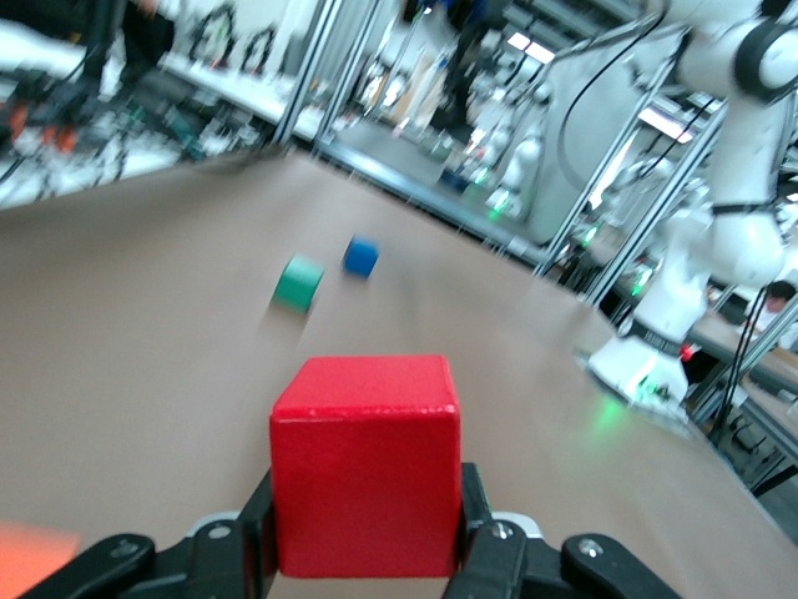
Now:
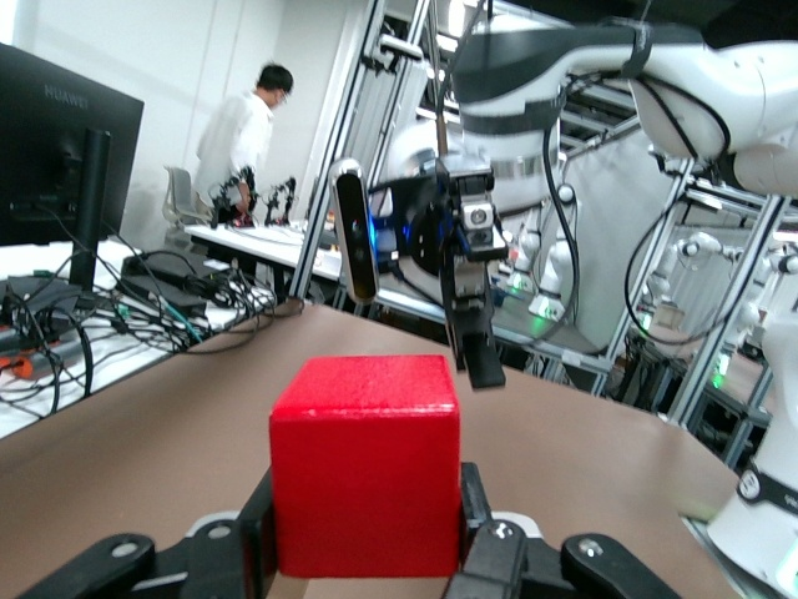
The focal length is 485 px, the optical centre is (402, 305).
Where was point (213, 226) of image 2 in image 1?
[191, 60]
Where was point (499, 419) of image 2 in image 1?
[450, 269]
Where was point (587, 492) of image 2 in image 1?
[509, 324]
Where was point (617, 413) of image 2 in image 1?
[547, 291]
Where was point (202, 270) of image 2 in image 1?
[195, 98]
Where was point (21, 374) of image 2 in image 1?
[63, 150]
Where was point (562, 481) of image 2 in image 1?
[492, 314]
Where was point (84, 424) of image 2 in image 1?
[126, 197]
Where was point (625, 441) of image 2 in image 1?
[546, 305]
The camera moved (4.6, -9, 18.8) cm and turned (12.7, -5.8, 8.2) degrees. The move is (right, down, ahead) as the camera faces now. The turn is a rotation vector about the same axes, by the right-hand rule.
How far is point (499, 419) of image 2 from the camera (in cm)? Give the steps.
In image 1: (450, 269)
Lens distortion: small
With the camera's turn undone = (450, 269) rotated by (-12.7, 5.8, -8.2) degrees = (503, 367)
Parallax in y = 367 − 419 = -52 px
Pixels from centre = 367 − 305 = 62 px
Depth = (focal length × move down − pixels from centre × move ahead) ÷ parallax = (485 × (-9) − 62 × 18.8) ÷ (-52) = (-4365 − 1165.6) ÷ (-52) = -5530.6 ÷ (-52) = 106.4 cm
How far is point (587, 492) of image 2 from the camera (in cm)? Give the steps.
In image 1: (509, 324)
Lens distortion: small
With the camera's turn undone = (509, 324) rotated by (-12.7, 5.8, -8.2) degrees = (576, 416)
Parallax in y = 416 − 492 = -76 px
Pixels from centre = 416 − 305 = 111 px
Depth = (focal length × move down − pixels from centre × move ahead) ÷ parallax = (485 × (-9) − 111 × 18.8) ÷ (-76) = (-4365 − 2086.8) ÷ (-76) = -6451.8 ÷ (-76) = 84.9 cm
